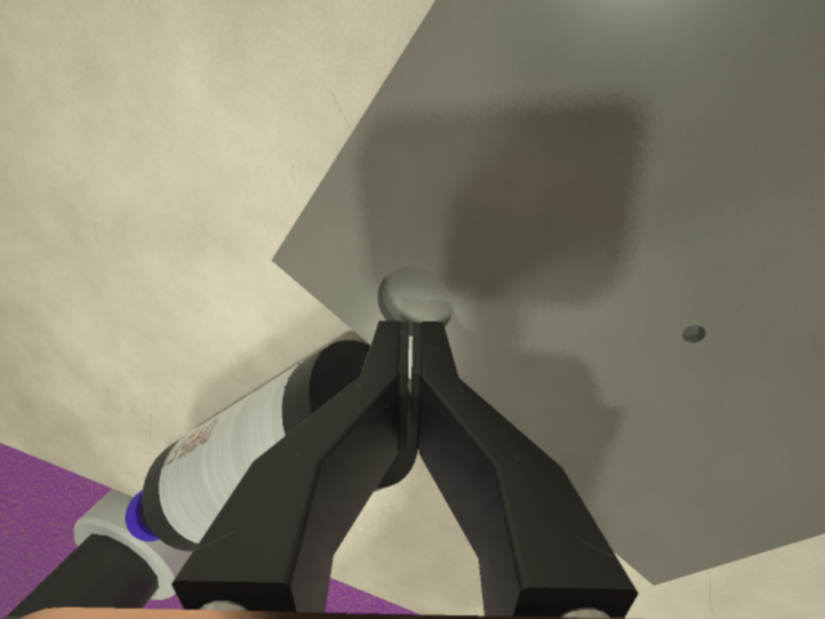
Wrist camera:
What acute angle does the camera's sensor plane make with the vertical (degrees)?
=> 58°.
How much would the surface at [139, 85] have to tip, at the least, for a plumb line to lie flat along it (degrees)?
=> 90°.
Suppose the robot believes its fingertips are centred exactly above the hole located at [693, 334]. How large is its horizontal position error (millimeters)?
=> 66 mm.
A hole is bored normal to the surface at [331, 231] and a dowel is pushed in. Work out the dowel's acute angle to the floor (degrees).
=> 90°.
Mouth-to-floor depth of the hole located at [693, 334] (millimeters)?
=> 3 mm.
